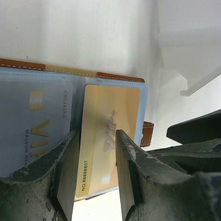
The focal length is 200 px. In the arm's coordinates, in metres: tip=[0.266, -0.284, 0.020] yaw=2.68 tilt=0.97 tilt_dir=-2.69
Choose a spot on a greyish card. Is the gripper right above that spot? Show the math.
Greyish card: pixel (23, 122)
Going straight down, the gripper lands at: (96, 133)
Gap right in the image ≈ -0.052 m
Gap up in the image ≈ 0.017 m
Image right, in the arm's axes = (cos(yaw), sin(yaw)) = (cos(2.68), sin(2.68)) = (-0.895, 0.445)
Image up, in the arm's axes = (-sin(yaw), cos(yaw)) = (-0.445, -0.895)
Move = gap right * image right + gap up * image up = -0.052 * (-0.895, 0.445) + 0.017 * (-0.445, -0.895) = (0.039, -0.038) m
Goal = tip + move = (0.266, -0.284) + (0.039, -0.038) = (0.305, -0.322) m
Length of the move = sqrt(0.039^2 + (-0.038)^2) = 0.054 m
Lined up (within 0.02 m)? 0.054 >= 0.02, so no
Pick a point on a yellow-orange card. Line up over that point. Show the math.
Yellow-orange card: pixel (110, 108)
Going straight down, the gripper lands at: (96, 133)
Gap right in the image ≈ 0.013 m
Gap up in the image ≈ 0.017 m
Image right, in the arm's axes = (cos(yaw), sin(yaw)) = (cos(2.68), sin(2.68)) = (-0.895, 0.445)
Image up, in the arm's axes = (-sin(yaw), cos(yaw)) = (-0.445, -0.895)
Move = gap right * image right + gap up * image up = 0.013 * (-0.895, 0.445) + 0.017 * (-0.445, -0.895) = (-0.019, -0.009) m
Goal = tip + move = (0.266, -0.284) + (-0.019, -0.009) = (0.247, -0.293) m
Length of the move = sqrt((-0.019)^2 + (-0.009)^2) = 0.021 m
Already lined up (within 0.02 m)? 0.021 >= 0.02, so no
